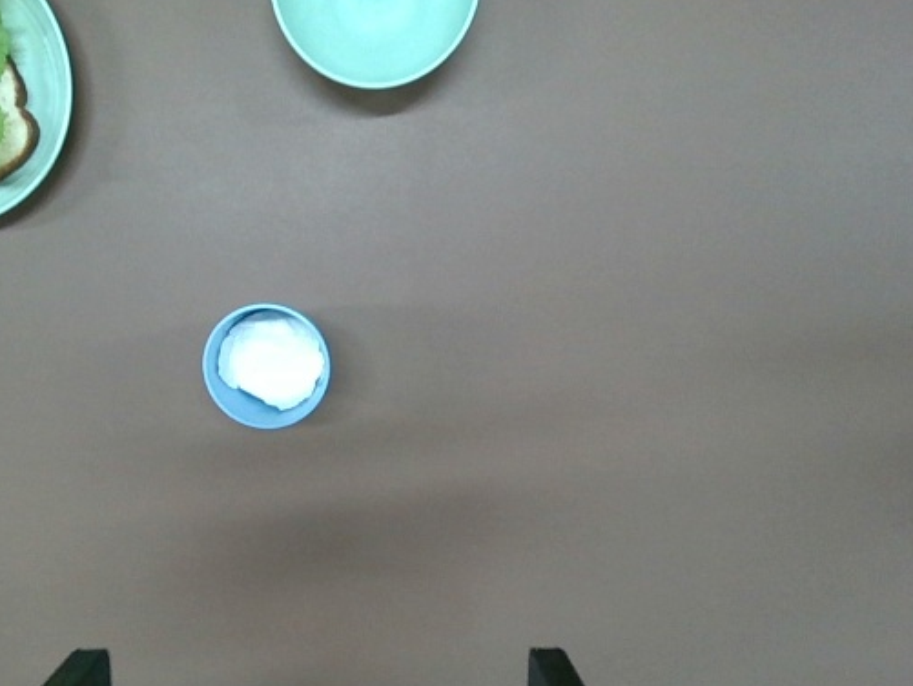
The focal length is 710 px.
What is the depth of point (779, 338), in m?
0.54
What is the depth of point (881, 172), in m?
0.52
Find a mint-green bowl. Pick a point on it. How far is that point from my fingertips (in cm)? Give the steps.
Where the fingertips would meet: at (322, 663), depth ≈ 16.4 cm
Mint-green bowl: at (374, 19), depth ≈ 48.4 cm
Ahead = object depth - fingertip depth = 48.4 - 16.4 = 32.0 cm
Right of the fingertips ≈ 1.6 cm
Down from the fingertips ≈ -32.2 cm
Distance = √(ahead² + right² + down²) = √(32.0² + 1.6² + (-32.2)²) = 45.4 cm
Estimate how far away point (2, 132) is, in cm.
48.3
